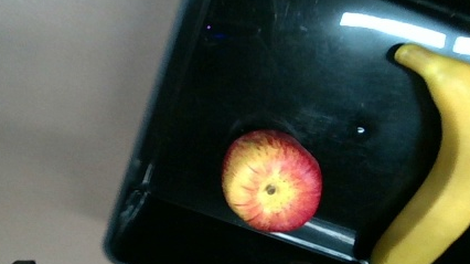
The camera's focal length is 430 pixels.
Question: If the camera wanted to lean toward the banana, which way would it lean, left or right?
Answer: right

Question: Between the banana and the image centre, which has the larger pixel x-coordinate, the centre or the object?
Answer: the object

